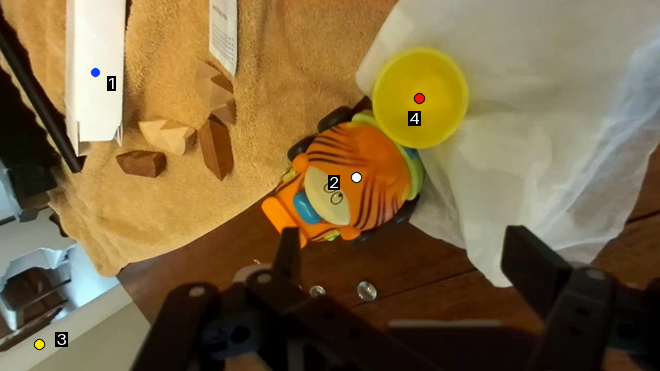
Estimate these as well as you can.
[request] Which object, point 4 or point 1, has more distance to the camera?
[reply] Point 1
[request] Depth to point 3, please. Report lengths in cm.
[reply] 150.8cm
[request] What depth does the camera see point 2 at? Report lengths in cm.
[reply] 25.2cm
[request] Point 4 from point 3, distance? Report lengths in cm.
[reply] 189.1cm
